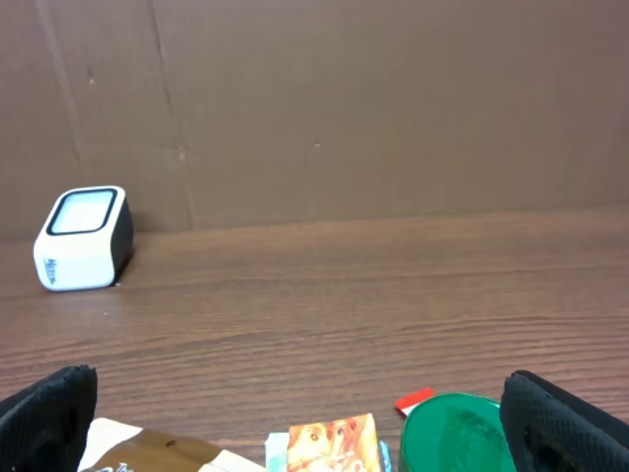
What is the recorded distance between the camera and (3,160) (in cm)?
59.5

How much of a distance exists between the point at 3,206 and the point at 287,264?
0.46m

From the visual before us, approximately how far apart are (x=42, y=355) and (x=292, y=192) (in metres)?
0.37

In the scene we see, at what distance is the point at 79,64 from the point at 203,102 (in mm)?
166

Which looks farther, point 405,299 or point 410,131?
point 410,131

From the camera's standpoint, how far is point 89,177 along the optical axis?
60.7 centimetres

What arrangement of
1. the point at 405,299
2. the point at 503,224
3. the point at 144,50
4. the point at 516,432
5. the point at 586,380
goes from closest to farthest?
the point at 516,432 → the point at 586,380 → the point at 405,299 → the point at 144,50 → the point at 503,224

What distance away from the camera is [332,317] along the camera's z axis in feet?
1.38

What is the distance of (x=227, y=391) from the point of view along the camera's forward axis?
0.34 meters

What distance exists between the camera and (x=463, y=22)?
53.3 cm

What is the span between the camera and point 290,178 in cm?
61.2

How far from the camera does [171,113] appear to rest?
569mm

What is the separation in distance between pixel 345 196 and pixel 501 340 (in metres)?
0.31

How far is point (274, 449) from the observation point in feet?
0.88

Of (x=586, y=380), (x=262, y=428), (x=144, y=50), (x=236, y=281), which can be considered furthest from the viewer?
(x=144, y=50)

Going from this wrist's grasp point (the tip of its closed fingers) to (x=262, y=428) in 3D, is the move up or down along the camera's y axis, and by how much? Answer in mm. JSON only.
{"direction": "down", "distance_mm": 104}

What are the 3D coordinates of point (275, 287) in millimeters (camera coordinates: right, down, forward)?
(-43, 58, 473)

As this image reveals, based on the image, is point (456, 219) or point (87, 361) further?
point (456, 219)

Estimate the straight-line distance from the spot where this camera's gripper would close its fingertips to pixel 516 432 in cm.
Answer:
4.7

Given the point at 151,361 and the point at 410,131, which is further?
the point at 410,131

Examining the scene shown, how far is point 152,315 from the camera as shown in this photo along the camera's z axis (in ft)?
1.44

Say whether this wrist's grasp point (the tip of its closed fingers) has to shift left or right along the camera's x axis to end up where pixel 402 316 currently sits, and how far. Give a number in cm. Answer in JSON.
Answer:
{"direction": "right", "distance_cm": 8.8}

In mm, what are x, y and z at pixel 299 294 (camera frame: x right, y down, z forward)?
(-17, 63, 459)

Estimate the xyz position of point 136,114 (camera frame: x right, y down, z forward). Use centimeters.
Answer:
(-24.3, -16.5, 56.9)

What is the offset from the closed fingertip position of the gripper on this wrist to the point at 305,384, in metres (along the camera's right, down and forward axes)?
(-0.004, 0.085, 0.246)

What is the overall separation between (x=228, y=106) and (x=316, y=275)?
0.856ft

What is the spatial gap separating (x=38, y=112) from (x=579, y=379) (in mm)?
687
